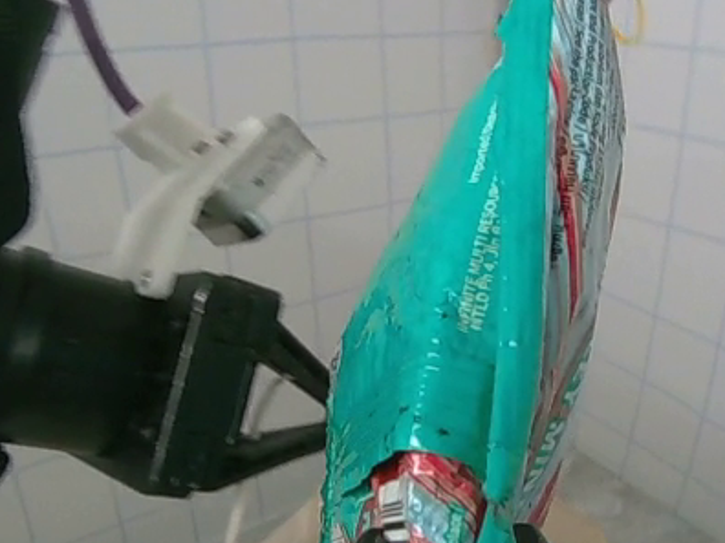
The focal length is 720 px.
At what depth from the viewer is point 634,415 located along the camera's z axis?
73.3 cm

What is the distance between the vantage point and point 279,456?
10.28 inches

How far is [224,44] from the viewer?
595mm

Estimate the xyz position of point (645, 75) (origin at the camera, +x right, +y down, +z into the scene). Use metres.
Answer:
(0.258, -0.179, 0.637)

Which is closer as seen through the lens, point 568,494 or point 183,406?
point 183,406

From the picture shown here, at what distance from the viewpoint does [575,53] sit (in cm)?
8.8

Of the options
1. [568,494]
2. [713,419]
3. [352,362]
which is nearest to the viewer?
[352,362]

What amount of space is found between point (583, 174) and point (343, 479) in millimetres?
53

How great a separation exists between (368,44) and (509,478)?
24.86 inches

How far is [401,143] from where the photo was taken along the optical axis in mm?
718

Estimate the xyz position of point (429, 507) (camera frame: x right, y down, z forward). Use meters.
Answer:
(0.007, 0.026, 0.077)

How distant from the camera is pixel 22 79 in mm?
186

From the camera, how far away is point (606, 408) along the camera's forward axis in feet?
2.508

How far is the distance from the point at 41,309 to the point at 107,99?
0.394 metres

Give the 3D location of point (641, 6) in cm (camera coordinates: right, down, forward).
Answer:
(24.9, -23.7, 62.5)

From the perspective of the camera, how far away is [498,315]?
81 mm

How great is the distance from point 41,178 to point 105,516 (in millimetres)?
315

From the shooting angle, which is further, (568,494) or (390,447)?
(568,494)

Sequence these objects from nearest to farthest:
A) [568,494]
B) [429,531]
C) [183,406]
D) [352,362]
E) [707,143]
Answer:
1. [429,531]
2. [352,362]
3. [183,406]
4. [707,143]
5. [568,494]

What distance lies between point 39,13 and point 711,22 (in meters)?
0.555

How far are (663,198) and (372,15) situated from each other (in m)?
0.316

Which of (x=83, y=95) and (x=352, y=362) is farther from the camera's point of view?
(x=83, y=95)

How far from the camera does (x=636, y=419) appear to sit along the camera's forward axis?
73.3cm
